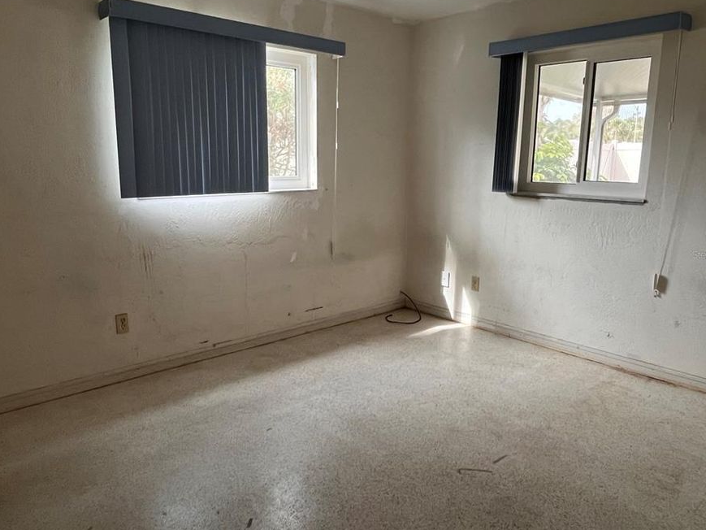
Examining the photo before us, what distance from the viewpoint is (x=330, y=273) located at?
3725 mm

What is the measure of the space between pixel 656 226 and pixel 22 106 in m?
3.25

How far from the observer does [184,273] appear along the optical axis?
2944mm

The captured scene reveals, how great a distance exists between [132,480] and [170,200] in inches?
57.8

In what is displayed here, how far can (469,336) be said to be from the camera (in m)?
3.61

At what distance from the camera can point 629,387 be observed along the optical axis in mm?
2844

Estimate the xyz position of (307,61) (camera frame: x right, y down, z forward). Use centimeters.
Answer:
(-30, -133, 335)

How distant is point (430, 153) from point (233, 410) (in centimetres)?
240

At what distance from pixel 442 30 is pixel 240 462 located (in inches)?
125

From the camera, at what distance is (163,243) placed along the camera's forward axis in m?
2.84

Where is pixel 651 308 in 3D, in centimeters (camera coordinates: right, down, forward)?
(169, 24, 294)

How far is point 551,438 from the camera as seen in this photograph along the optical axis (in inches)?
90.5

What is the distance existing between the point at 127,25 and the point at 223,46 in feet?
1.66

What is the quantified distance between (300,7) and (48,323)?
232 cm

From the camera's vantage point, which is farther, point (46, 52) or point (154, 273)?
point (154, 273)

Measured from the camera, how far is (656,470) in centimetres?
208

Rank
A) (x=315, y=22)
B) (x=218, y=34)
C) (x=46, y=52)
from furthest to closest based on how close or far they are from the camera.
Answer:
(x=315, y=22)
(x=218, y=34)
(x=46, y=52)

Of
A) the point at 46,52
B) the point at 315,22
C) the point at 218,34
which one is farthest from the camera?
the point at 315,22

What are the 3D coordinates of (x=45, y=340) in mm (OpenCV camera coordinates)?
(-1499, 365, 2507)

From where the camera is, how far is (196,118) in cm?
277

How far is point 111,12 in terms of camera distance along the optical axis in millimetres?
2371

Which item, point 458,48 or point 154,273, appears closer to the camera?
point 154,273

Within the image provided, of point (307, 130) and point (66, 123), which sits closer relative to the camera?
point (66, 123)
